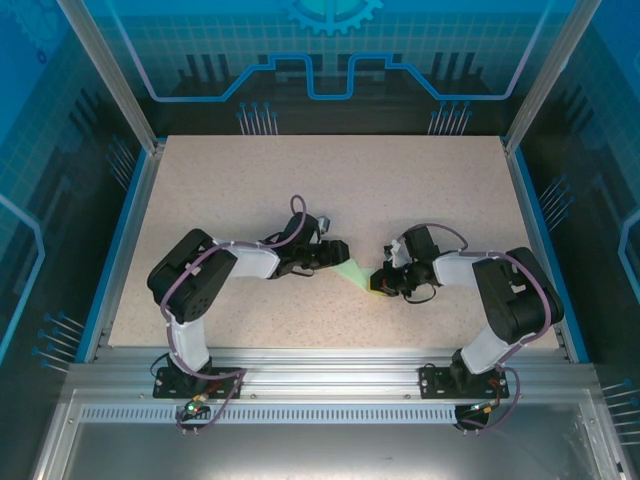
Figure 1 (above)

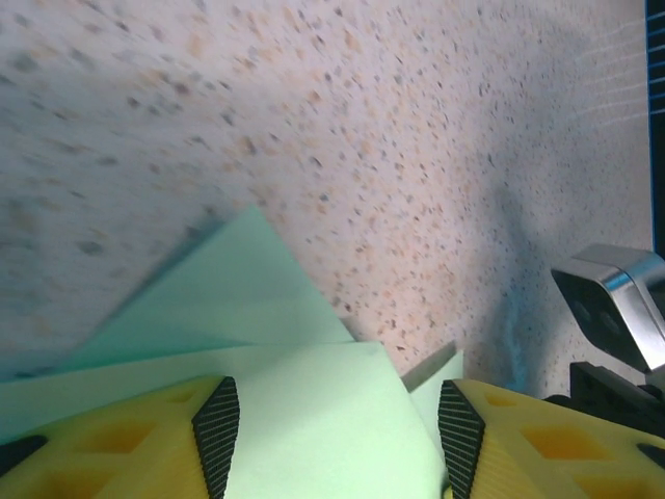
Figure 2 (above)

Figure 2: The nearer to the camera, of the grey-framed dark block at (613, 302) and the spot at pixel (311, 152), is the spot at pixel (311, 152).
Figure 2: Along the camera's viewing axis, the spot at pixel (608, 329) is 16 centimeters out.
